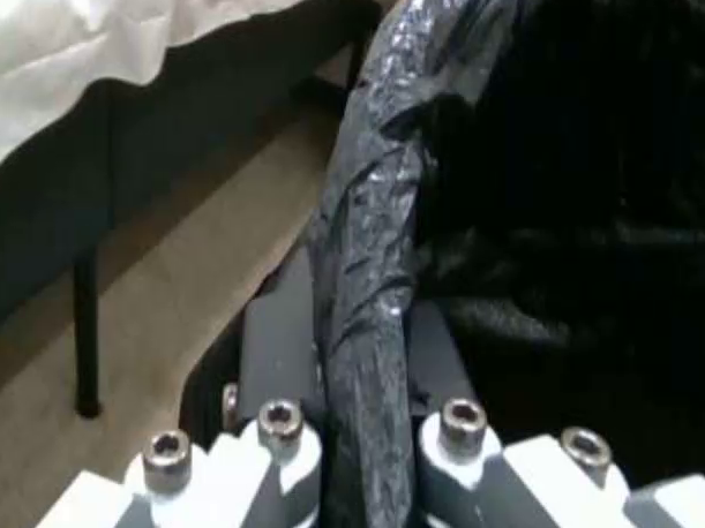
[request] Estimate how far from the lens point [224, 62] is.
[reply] 65.1 centimetres.
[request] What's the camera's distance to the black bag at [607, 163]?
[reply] 19.5 centimetres.
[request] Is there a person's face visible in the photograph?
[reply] No, there is no person's face visible in the photograph.
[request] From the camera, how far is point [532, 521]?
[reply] 7.6 centimetres.
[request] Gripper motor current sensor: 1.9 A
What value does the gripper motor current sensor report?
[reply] The gripper motor current sensor reports 1.9 A.
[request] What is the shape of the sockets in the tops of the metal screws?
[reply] The sockets are hexagonal.
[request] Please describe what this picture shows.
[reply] A gripper with white and dark grey parts holds the edge of a shiny black plastic bag, with a piece of dark furniture partly covered by white fabric standing on a beige floor to the left.
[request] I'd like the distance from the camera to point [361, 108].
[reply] 12.9 centimetres.
